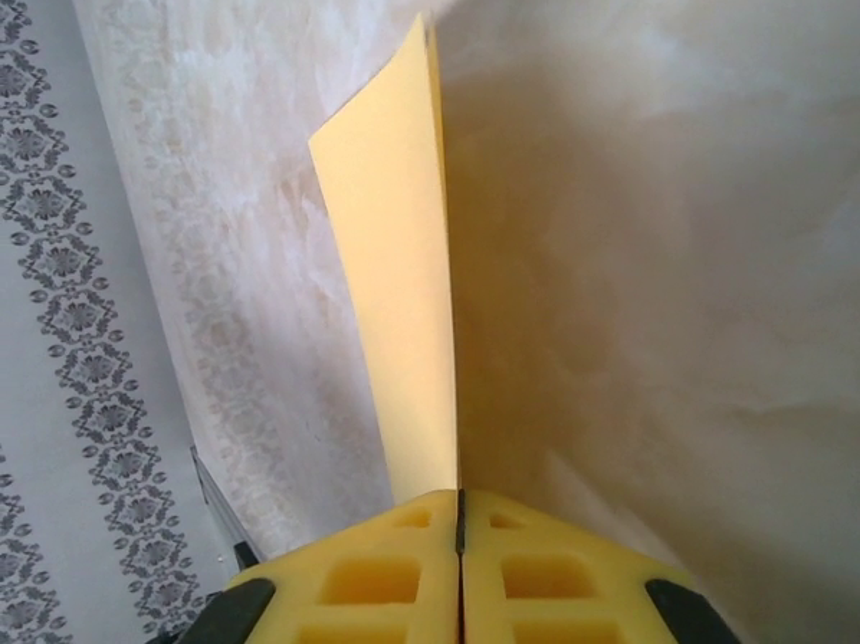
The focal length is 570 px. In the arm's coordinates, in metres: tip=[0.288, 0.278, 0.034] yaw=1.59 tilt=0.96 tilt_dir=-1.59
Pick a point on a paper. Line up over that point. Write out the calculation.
Paper: at (403, 242)
Going straight down, the gripper lands at: (564, 464)
Offset right in the picture ≈ -0.048 m
Offset up in the picture ≈ 0.032 m
Picture right, in the arm's axes = (cos(yaw), sin(yaw)) = (cos(1.59), sin(1.59)) = (-0.019, 1.000)
Picture up, in the arm's axes = (-sin(yaw), cos(yaw)) = (-1.000, -0.019)
Move = offset right · picture right + offset up · picture up = -0.048 · (-0.019, 1.000) + 0.032 · (-1.000, -0.019) = (-0.031, -0.049) m
New position = tip + move = (0.288, 0.278) + (-0.031, -0.049) = (0.257, 0.229) m
Length of the move = √((-0.031)² + (-0.049)²) = 0.058 m
Lined up already (within 0.02 m)? 0.058 ≥ 0.02, so no
